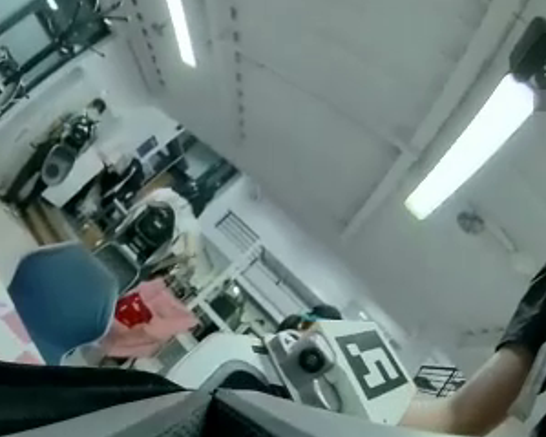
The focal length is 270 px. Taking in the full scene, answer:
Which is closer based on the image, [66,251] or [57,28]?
[66,251]

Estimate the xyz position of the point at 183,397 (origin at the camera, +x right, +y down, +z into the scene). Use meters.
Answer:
(-0.032, 0.068, 0.088)

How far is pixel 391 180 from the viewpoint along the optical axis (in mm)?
2257

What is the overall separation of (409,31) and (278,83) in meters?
1.347

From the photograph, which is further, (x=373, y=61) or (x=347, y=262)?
(x=347, y=262)

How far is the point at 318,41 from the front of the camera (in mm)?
2014

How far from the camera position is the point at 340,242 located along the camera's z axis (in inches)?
139.85

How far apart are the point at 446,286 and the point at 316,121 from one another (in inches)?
81.47

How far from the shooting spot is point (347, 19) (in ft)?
5.703

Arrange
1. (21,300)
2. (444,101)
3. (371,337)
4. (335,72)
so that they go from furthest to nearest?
(335,72), (444,101), (21,300), (371,337)

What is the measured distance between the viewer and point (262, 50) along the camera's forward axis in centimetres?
243.0

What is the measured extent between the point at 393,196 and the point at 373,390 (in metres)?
2.577

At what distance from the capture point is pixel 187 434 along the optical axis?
75 millimetres

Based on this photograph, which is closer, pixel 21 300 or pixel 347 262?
pixel 21 300

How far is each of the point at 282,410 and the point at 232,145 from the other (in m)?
3.932

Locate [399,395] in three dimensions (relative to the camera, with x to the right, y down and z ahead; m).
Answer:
(0.094, 0.119, 0.169)

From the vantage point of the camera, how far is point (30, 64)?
3.205 ft

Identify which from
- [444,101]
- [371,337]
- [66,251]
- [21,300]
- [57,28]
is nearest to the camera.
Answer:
[371,337]

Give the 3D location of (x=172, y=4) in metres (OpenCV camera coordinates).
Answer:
(-0.791, -1.954, 2.091)

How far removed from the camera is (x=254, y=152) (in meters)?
3.745

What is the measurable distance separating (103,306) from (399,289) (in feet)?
10.693

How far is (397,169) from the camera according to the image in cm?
214.4

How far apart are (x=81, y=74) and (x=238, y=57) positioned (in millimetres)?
2059
